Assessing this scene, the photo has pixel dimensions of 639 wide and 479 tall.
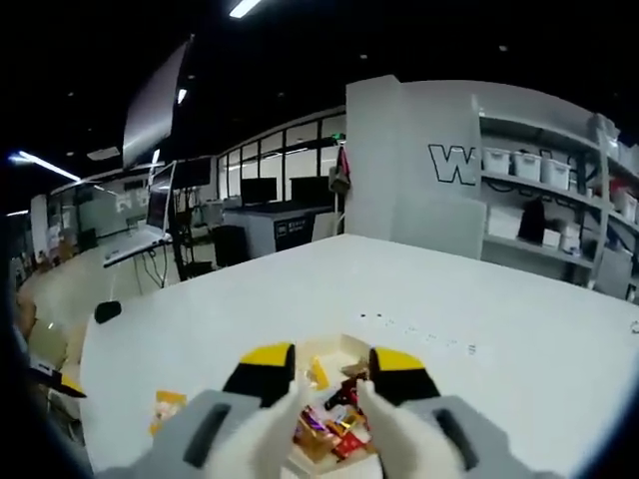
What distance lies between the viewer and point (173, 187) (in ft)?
1.634

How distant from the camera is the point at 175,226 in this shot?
620 millimetres

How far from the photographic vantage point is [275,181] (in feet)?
9.200

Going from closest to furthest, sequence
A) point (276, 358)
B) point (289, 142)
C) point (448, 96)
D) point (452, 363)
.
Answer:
point (276, 358), point (452, 363), point (448, 96), point (289, 142)

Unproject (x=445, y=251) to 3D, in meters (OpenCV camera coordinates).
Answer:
(0.523, 0.001, 0.846)

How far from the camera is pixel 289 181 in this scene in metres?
4.054

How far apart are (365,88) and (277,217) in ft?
6.578

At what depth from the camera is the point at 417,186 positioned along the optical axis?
2214 mm

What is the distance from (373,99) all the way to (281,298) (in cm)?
263.8

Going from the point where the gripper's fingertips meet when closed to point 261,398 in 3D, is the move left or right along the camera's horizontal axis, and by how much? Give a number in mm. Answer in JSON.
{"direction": "left", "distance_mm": 34}

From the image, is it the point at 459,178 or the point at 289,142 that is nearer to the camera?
the point at 459,178

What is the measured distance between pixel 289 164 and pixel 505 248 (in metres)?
3.948

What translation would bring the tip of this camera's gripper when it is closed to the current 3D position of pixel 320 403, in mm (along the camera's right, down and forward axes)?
(-22, 122, 71)

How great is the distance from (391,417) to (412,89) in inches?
115.30

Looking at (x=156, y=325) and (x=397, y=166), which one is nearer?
(x=156, y=325)

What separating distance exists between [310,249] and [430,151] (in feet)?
6.777

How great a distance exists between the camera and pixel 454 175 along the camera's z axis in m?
1.942

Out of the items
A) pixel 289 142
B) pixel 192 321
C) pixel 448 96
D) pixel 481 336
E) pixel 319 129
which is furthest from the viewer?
pixel 289 142

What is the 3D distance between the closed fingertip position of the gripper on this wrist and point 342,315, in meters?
0.295

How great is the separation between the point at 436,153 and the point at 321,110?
2.035 meters

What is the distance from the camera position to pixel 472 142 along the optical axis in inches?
66.67

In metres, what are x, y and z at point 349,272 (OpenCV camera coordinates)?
(0.061, 0.064, 0.628)

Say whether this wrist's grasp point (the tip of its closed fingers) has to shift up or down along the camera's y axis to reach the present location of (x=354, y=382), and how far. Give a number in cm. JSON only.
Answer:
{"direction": "down", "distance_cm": 9.6}

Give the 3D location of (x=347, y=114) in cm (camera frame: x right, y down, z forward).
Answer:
(23.5, -178.7, 229.3)

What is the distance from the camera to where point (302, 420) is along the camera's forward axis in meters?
0.163

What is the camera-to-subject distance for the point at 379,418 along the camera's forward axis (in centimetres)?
6.2

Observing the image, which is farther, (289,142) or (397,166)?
(289,142)
